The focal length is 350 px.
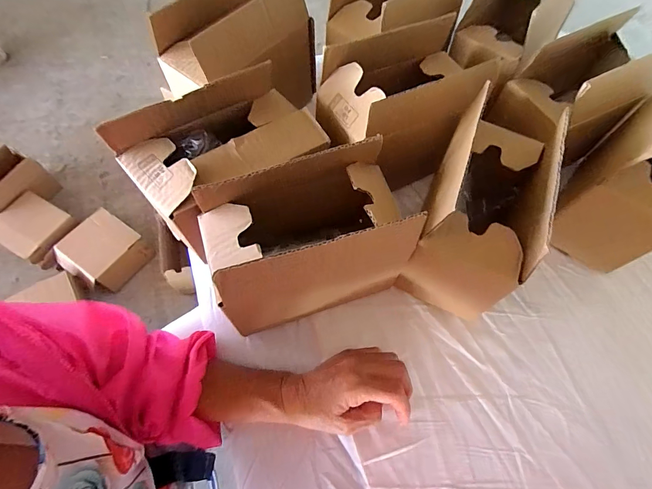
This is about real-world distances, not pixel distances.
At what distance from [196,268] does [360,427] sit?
250mm

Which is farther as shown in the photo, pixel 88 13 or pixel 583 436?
pixel 88 13

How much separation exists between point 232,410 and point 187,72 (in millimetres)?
378

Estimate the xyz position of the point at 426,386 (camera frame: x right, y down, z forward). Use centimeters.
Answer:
(10.8, 15.3, 37.8)

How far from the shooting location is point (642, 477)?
0.35m

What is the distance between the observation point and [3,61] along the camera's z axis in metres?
1.21

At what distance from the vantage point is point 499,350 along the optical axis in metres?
0.40

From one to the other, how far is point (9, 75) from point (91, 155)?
44.2cm

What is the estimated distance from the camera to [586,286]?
0.44 metres

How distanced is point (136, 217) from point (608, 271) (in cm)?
120.5

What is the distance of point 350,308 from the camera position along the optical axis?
16.27 inches

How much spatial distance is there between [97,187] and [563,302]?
4.244ft

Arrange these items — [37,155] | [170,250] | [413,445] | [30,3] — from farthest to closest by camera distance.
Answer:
[30,3] → [37,155] → [170,250] → [413,445]

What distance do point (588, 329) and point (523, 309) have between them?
0.244 feet

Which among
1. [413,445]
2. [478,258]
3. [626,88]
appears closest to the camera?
[478,258]

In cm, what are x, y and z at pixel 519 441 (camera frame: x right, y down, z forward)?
(19.5, 19.9, 35.6)

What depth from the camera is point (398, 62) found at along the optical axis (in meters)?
0.43

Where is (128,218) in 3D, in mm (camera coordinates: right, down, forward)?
(-641, -83, 1145)

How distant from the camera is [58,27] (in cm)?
134.5

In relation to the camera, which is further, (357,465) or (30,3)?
(30,3)

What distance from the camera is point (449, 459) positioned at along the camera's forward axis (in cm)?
34.7

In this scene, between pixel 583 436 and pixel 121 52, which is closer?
pixel 583 436

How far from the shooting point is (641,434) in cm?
36.0
